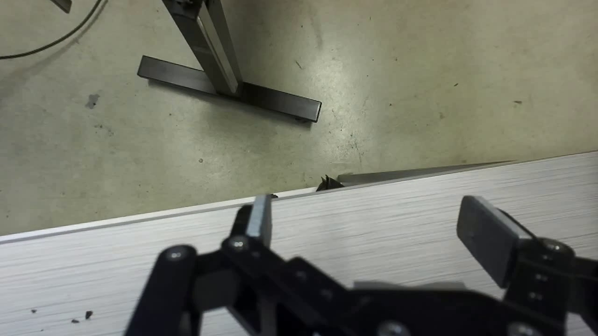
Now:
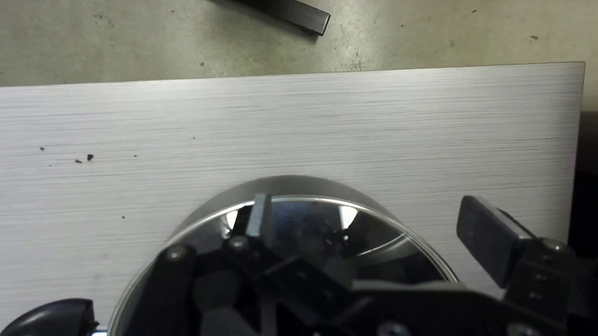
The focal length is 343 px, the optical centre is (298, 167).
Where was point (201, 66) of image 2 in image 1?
[199, 163]
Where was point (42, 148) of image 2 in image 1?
[34, 310]
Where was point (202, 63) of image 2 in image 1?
[200, 160]
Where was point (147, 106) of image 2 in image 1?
[153, 248]
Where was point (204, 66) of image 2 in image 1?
[203, 162]
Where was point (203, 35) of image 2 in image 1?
[201, 133]
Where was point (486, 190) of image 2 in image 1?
hidden
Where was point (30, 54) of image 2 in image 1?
[30, 169]
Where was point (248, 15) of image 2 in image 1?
[243, 111]
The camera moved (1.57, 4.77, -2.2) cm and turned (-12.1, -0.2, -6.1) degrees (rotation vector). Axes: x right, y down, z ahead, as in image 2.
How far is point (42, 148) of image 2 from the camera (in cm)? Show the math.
Same point in image 1: (34, 310)
Lens distortion: small
Corrected for the turn = (34, 310) rotated by (12.1, 0.2, 6.1) degrees = (41, 204)
Parallax in y = 204 - 148 = 56 px
Pixels from centre = 204 - 167 = 37 px
Depth = (focal length * move down - pixels from centre * move ahead) / parallax = (343 * 4.77 - 37 * (-2.2)) / 56 = (1636.11 - (-81.4)) / 56 = 1717.51 / 56 = 30.7 cm
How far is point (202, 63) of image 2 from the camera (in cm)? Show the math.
Same point in image 1: (200, 160)
Lens distortion: small
Corrected for the turn = (200, 160) rotated by (12.1, 0.2, 6.1) degrees = (204, 75)
Parallax in y = 75 - 63 = 12 px
Pixels from centre = 75 - 167 = -92 px
Depth = (focal length * move down - pixels from centre * move ahead) / parallax = (343 * 4.77 - (-92) * (-2.2)) / 12 = (1636.11 - 202.4) / 12 = 1433.71 / 12 = 119.5 cm
